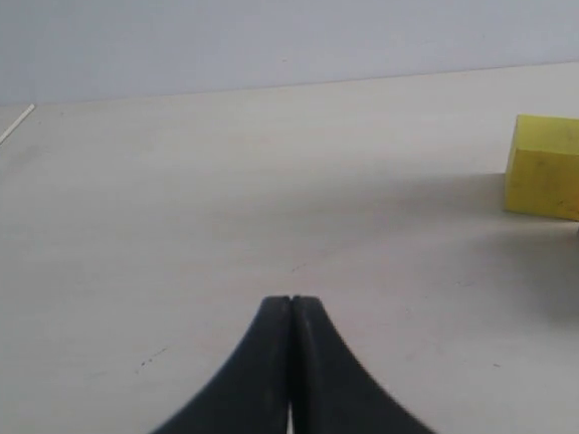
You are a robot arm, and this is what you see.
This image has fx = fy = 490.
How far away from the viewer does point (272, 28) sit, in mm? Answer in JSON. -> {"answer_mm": 611}
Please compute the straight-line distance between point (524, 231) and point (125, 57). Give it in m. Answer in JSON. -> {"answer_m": 0.513}
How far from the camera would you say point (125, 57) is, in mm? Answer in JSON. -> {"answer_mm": 636}
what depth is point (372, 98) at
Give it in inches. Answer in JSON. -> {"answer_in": 23.8}
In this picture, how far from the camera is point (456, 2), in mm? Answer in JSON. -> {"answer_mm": 591}
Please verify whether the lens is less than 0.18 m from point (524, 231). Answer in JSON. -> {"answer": false}
